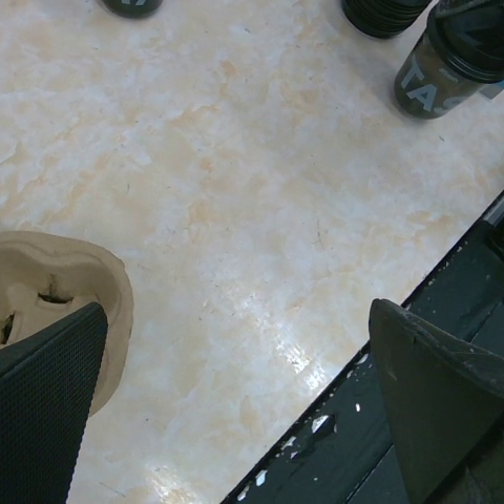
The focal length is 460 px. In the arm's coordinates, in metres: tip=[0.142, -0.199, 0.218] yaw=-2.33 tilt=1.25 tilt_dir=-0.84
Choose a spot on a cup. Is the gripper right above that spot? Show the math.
Cup: at (466, 55)
Spot straight below the gripper: (172, 378)
Error right in the picture: about 0.223 m
Error up in the picture: about 0.257 m
Picture right, in the arm's axes = (cos(yaw), sin(yaw)) = (cos(-2.33), sin(-2.33)) = (-0.688, -0.725)
Picture up, in the arm's axes = (-sin(yaw), cos(yaw)) = (0.725, -0.688)
Move = error right * picture right + error up * picture up = 0.223 * (-0.688, -0.725) + 0.257 * (0.725, -0.688) = (0.033, -0.338) m
Target = tip + move = (0.142, -0.199) + (0.033, -0.338) = (0.175, -0.537) m
Length of the move = sqrt(0.033^2 + (-0.338)^2) = 0.340 m
Lined up (within 0.02 m)? 0.340 >= 0.02, so no
